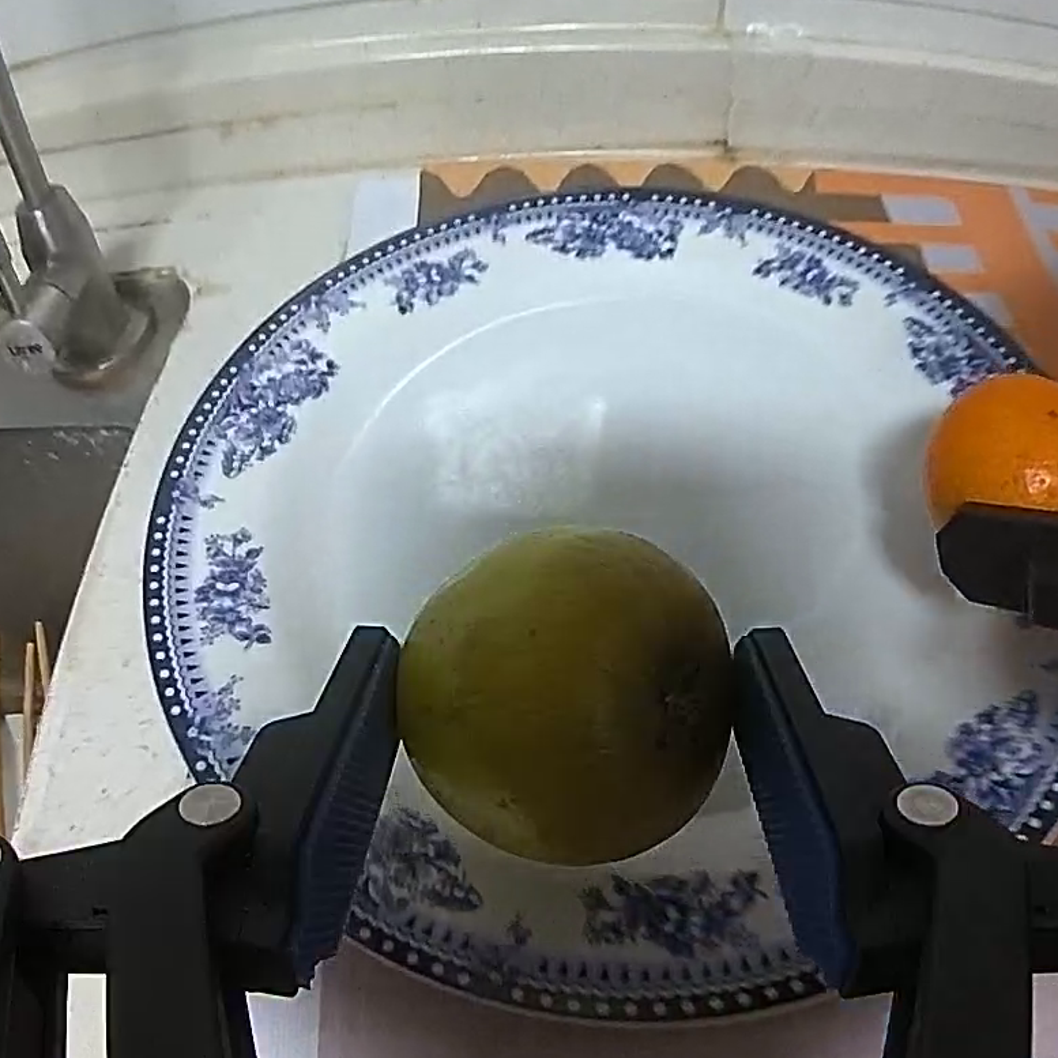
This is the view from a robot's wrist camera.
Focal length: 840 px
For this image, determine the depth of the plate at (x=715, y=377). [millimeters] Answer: 210 mm
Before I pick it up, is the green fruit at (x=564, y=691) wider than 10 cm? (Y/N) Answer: N
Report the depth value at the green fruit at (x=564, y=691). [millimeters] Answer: 93 mm
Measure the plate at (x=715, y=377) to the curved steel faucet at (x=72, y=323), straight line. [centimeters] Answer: 19.1 cm
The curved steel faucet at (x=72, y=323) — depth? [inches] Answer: 8.8 in
